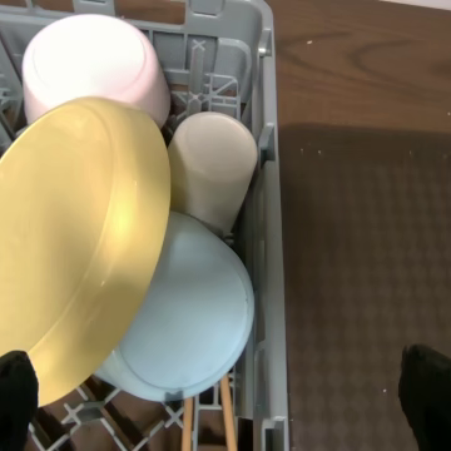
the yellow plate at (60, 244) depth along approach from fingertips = 10.0 centimetres.
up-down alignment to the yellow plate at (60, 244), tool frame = 2.1 centimetres down.
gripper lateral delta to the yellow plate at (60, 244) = 7.3 centimetres to the left.
